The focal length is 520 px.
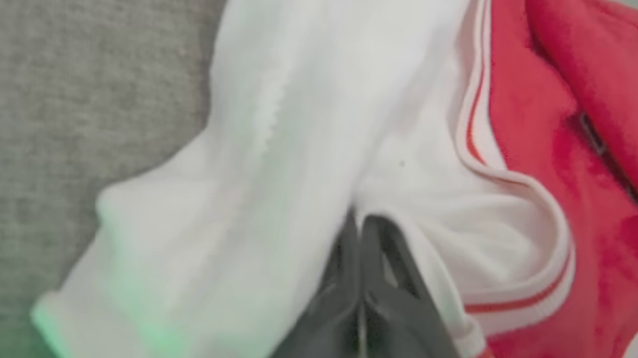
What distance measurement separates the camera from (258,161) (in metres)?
0.089

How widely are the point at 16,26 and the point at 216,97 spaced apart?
3.2 centimetres

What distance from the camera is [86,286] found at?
7.6cm

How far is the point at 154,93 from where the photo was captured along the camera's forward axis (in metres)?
0.090

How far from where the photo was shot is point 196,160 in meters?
0.089

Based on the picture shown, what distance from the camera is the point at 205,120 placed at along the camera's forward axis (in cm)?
9.5

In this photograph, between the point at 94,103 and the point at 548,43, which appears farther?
the point at 548,43

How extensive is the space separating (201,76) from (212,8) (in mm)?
16

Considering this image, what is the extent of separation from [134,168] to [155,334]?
0.026 metres

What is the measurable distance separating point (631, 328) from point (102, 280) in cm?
16.8

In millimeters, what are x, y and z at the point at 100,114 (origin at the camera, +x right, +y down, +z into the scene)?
(-34, -10, 84)

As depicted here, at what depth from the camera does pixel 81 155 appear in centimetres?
8.1

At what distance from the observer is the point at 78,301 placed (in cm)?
7.5

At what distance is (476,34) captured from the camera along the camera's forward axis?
131 mm

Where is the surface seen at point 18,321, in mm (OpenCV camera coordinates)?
(-39, 19, 73)
